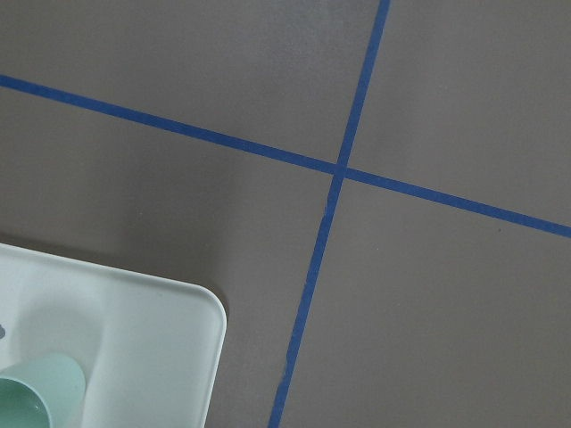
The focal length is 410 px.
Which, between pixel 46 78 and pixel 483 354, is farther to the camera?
pixel 483 354

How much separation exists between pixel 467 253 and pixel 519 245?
0.172 feet

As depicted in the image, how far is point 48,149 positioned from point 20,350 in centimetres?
18.3

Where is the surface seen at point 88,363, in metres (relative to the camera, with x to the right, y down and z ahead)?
(-0.178, 0.136, 0.371)

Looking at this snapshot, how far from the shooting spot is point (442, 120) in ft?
1.293

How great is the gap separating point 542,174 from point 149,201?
1.234ft

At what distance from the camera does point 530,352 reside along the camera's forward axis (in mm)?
399

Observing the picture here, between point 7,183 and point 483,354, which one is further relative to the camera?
point 483,354

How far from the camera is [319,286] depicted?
38.6cm

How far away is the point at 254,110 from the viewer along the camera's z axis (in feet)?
1.256

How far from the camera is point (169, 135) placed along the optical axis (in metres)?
0.378

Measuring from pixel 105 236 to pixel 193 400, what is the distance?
170mm

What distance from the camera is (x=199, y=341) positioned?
1.233 ft

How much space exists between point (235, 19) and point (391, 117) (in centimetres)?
17.2

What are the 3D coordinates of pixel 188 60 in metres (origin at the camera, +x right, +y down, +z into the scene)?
(-0.089, -0.141, 0.379)

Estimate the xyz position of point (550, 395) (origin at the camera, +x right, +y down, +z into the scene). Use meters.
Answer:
(0.259, 0.179, 0.400)

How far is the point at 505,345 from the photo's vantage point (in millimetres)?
397

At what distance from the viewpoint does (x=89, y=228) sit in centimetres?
37.3

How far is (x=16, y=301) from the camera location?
1.202 ft

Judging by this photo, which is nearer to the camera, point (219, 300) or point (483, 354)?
point (219, 300)

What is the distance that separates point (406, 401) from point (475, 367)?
0.243 feet
